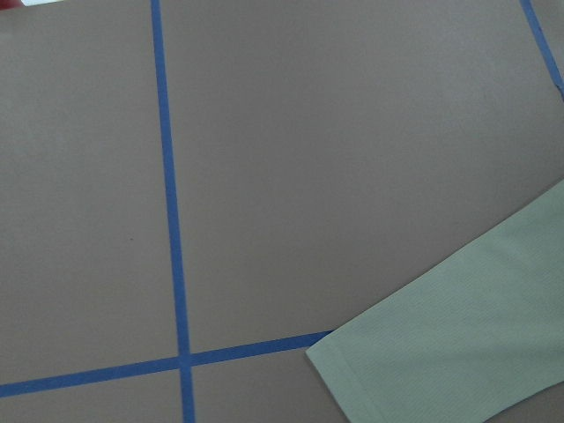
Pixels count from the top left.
Next, the distance between the surface at [238, 331] and the surface at [329, 148]. Reply in plain English. -> roughly 19.1 cm
Next, the distance between the surface at [187, 59] and the surface at [424, 248]. Reply in plain English. -> roughly 30.4 cm
Next, the distance between the surface at [70, 398] and the surface at [80, 44]. Reply in plain English. -> roughly 35.0 cm
Estimate the distance from the camera to the surface at [424, 248]. Reply in plain English. -> It's 37.1 cm away.
How far is the surface at [329, 148] from me, looking through this camera? Reply in plain English. -> The depth is 39.9 cm.
Am I right that the surface at [238, 331] is closer to the camera than the surface at [80, 44], or not? Yes or no? -> Yes
From the camera, how far is the surface at [70, 398]? Reply in plain English. -> About 34.1 cm.
Distance of the surface at [187, 59] from the lens? Reply in plain English. -> That's 42.8 cm.
